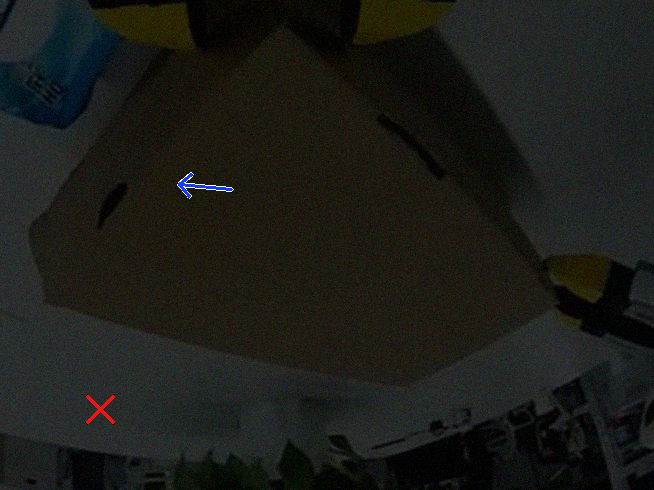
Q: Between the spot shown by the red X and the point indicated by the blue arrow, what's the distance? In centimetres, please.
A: about 59.9cm
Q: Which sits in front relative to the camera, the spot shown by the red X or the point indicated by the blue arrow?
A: the point indicated by the blue arrow
